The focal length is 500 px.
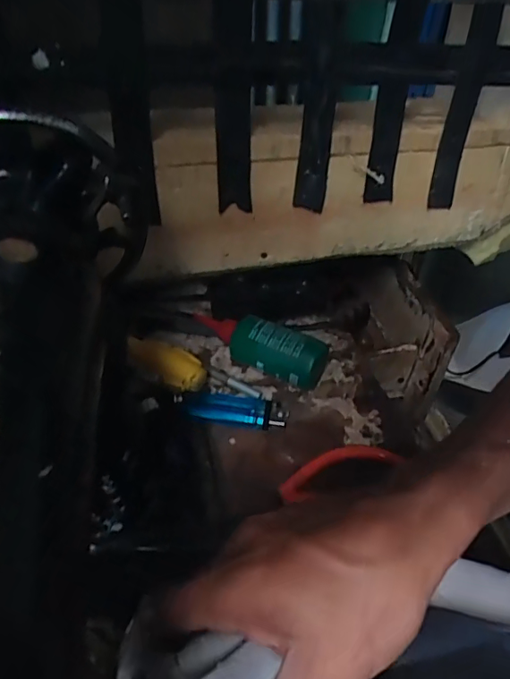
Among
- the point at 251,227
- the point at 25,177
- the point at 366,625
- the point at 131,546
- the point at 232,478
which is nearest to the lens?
the point at 366,625

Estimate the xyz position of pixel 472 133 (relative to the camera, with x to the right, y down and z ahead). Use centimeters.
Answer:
(20.9, -19.7, 47.7)

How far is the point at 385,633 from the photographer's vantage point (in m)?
0.198

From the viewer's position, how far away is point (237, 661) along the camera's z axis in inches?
7.75

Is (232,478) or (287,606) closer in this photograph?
(287,606)

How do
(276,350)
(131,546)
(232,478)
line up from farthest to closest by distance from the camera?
(276,350), (232,478), (131,546)

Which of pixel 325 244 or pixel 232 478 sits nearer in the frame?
pixel 232 478

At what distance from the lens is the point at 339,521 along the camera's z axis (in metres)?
0.217

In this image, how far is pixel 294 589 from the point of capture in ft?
0.662

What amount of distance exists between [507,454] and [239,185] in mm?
303

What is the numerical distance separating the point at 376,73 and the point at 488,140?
154 mm

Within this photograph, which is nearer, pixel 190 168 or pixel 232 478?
pixel 232 478

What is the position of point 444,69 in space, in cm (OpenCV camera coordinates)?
(15.8, -22.6, 41.8)

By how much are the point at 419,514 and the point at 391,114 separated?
354 mm

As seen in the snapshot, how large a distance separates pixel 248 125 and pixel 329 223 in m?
0.122

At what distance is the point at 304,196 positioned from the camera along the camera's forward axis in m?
0.454

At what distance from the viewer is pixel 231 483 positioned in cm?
35.0

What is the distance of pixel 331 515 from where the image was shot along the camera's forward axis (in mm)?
223

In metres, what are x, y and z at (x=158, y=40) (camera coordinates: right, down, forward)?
(-0.068, -0.211, 0.358)

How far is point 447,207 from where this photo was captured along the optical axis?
0.509 meters

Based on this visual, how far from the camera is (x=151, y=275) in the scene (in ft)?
1.488

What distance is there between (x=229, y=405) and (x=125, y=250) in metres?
0.138
